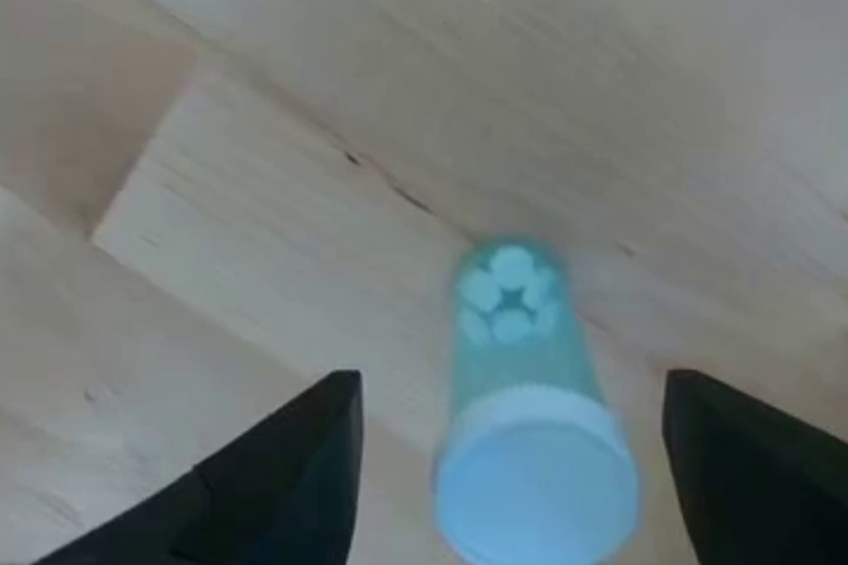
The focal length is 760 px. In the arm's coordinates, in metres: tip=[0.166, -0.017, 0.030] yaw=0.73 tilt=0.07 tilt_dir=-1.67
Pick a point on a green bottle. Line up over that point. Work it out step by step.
Green bottle: pixel (517, 417)
Going straight down, the gripper lands at: (531, 400)
Error right in the picture ≈ -0.002 m
Error up in the picture ≈ 0.005 m (measured parallel to the ground, though from here the point appears below the landing spot)
Picture right, in the arm's axes = (cos(yaw), sin(yaw)) = (cos(0.73), sin(0.73)) = (0.745, 0.667)
Picture up, in the arm's axes = (-sin(yaw), cos(yaw)) = (-0.667, 0.745)
Move = error right × picture right + error up × picture up = -0.002 × (0.745, 0.667) + 0.005 × (-0.667, 0.745) = (-0.005, 0.002) m
New position = tip + move = (0.166, -0.017) + (-0.005, 0.002) = (0.161, -0.015) m
Distance to move = √((-0.005)² + 0.002²) = 0.005 m
Lined up before moving (within 0.02 m)? 0.005 < 0.02, so yes
